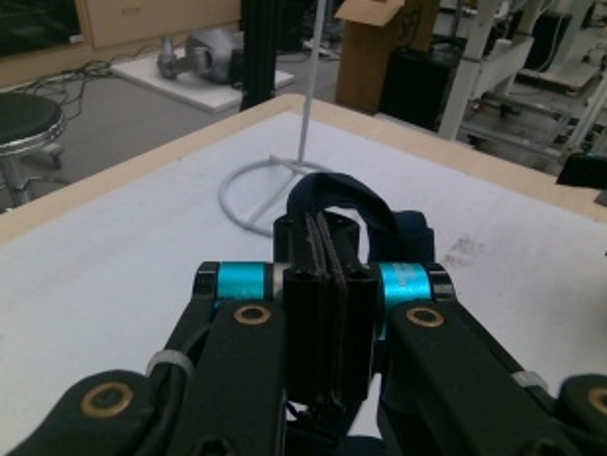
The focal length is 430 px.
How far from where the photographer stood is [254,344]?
0.213 feet

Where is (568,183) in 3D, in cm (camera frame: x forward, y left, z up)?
(31.9, -18.9, 3.2)

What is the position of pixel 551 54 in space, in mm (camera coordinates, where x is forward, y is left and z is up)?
(2903, -1613, 1139)

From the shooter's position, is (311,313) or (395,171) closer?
(311,313)

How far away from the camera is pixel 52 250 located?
1.065ft

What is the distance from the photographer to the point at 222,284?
0.09m

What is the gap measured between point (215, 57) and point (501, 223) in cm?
209.5

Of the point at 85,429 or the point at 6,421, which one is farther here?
the point at 6,421

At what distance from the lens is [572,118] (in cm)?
217.8

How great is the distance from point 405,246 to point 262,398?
0.273 ft

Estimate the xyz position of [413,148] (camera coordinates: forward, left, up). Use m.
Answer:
(0.570, -0.143, 0.104)

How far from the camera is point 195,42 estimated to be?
2273 millimetres

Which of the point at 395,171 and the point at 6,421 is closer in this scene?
the point at 6,421

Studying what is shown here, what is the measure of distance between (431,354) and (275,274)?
3.7cm

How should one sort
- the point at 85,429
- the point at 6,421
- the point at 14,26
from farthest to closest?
1. the point at 14,26
2. the point at 6,421
3. the point at 85,429

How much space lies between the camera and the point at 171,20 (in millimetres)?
2807

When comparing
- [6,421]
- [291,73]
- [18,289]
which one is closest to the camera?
[6,421]

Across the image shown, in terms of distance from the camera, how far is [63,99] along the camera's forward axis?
81.94 inches

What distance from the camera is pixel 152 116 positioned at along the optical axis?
2007 millimetres

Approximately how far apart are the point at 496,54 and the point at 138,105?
5.605 feet

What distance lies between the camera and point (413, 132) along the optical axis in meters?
0.61

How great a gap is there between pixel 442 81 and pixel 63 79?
200.4 cm

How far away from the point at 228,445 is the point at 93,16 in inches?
114.96
